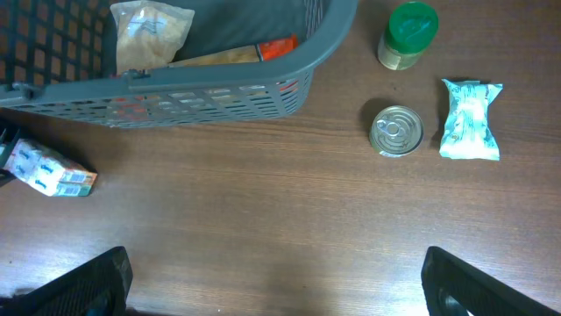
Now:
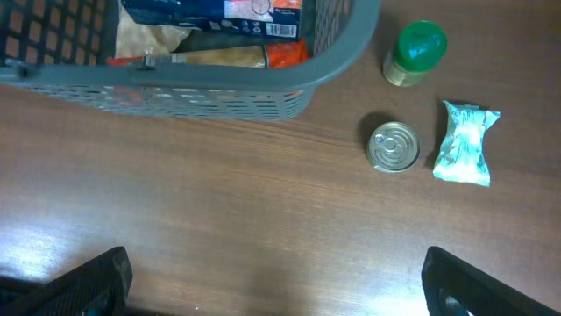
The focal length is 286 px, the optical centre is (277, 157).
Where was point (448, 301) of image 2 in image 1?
on the gripper
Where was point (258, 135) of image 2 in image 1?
[261, 134]
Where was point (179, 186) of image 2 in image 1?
[190, 192]
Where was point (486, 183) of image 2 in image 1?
[496, 157]
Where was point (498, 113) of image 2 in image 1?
[500, 85]
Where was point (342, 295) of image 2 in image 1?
[361, 284]
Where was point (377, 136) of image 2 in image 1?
[379, 122]
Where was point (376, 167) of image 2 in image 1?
[381, 153]
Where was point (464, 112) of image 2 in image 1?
[464, 88]
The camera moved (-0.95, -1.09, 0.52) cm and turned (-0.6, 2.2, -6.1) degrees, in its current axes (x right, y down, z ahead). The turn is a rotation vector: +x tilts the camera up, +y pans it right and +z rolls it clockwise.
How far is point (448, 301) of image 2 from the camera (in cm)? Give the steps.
In image 1: it moves with the camera, so can't triangulate
Depth ≈ 8.2 cm
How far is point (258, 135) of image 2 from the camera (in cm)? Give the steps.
In image 1: (261, 134)
Lens distortion: small
Without the rotation = (261, 134) rotated by (0.6, -2.2, 6.1) degrees = (253, 129)
Shift in y = 129 - 135 = -6 px, too small to triangulate
Depth ≈ 48.0 cm
